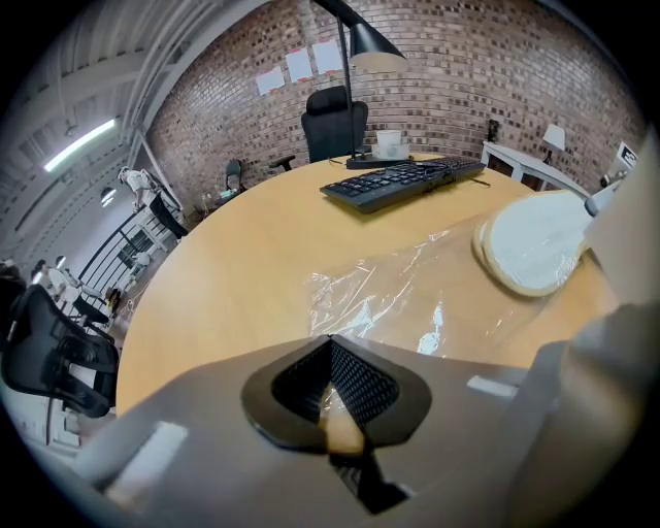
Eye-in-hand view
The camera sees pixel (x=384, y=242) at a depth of 7.3 inches.
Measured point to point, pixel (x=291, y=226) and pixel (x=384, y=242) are 6.1 inches apart.
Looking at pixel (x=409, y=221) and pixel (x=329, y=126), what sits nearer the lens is pixel (x=409, y=221).
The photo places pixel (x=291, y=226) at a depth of 10.1 inches.
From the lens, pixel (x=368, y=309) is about 5.0 inches away.
